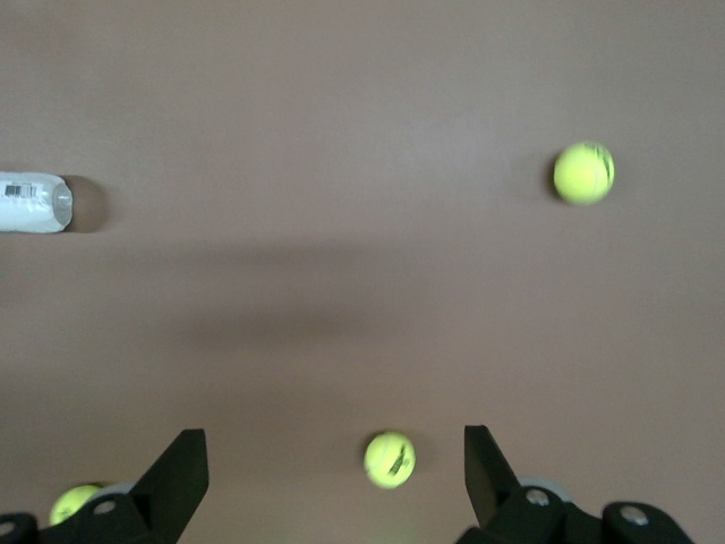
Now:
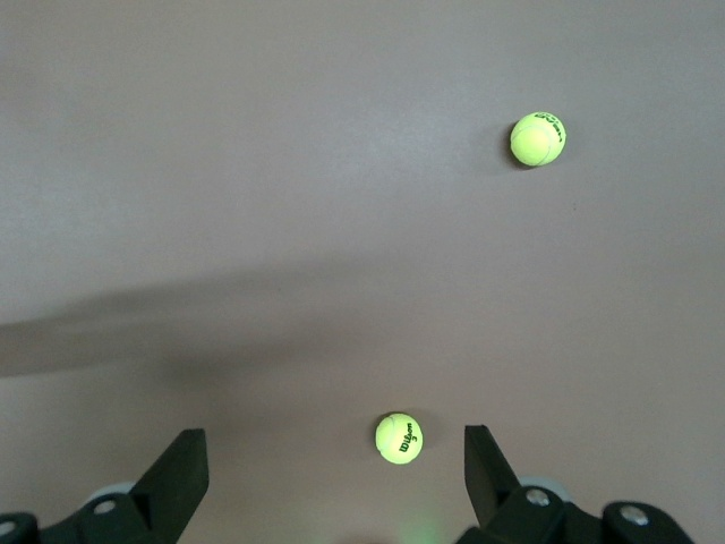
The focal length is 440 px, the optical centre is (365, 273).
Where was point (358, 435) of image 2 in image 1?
[348, 450]
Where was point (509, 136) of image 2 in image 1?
[553, 165]
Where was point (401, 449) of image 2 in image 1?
[391, 471]
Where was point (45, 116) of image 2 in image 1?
[79, 76]
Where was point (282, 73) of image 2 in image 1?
[326, 65]
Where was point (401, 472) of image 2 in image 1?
[387, 494]
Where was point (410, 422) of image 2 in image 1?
[404, 443]
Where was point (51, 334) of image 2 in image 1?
[54, 299]
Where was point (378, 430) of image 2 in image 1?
[370, 447]
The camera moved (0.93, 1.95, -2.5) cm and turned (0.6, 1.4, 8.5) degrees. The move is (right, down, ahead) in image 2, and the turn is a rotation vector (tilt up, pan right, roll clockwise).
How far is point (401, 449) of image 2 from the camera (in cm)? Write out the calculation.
Same point in image 1: (391, 471)
Lens distortion: small
Corrected for the turn = (391, 471) rotated by (-0.6, -1.4, -8.5) degrees = (410, 471)
Parallax in y = 471 - 449 = 22 px
Pixels from centre = 471 - 273 = 198 px
Depth = (focal length * move down - pixels from centre * move ahead) / parallax = (440 * 1.95 - 198 * (-2.5)) / 22 = (858 - (-495)) / 22 = 1353 / 22 = 61.5 cm
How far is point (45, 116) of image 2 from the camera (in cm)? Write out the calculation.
Same point in image 1: (79, 76)
Lens distortion: small
Corrected for the turn = (79, 76) rotated by (-0.6, -1.4, -8.5) degrees = (39, 124)
Parallax in y = 124 - 116 = 8 px, too small to triangulate
Depth by eye ≈ 57.6 cm
